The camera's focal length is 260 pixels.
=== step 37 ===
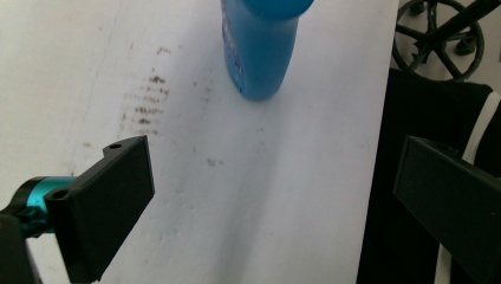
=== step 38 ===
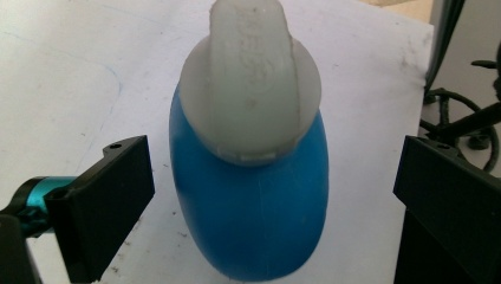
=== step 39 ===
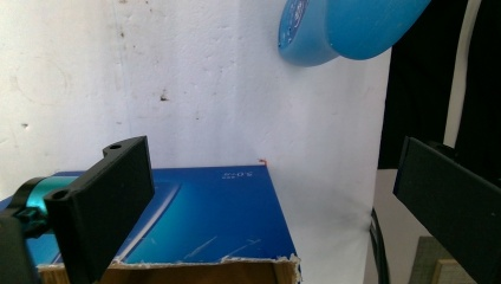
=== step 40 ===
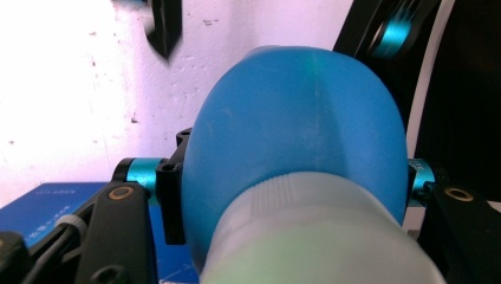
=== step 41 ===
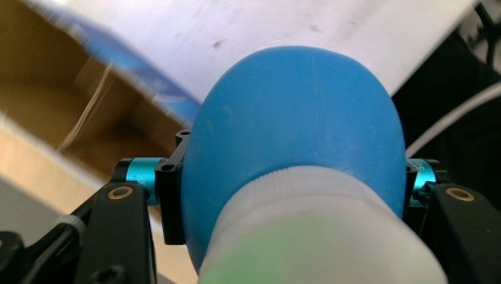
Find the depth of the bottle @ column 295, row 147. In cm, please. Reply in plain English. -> I'd say 8.1 centimetres.
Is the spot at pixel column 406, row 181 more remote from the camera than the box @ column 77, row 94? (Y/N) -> N
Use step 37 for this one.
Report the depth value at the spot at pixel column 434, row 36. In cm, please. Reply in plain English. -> Approximately 85.1 centimetres.
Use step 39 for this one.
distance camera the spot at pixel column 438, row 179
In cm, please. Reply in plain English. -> Approximately 7.9 centimetres.
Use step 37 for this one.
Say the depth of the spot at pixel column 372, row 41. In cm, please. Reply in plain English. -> The spot at pixel column 372, row 41 sits about 28.0 centimetres away.
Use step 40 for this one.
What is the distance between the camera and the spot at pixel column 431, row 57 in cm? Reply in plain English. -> That's 33.7 centimetres.
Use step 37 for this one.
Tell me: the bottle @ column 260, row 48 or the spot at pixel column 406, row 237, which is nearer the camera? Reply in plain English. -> The bottle @ column 260, row 48 is closer.
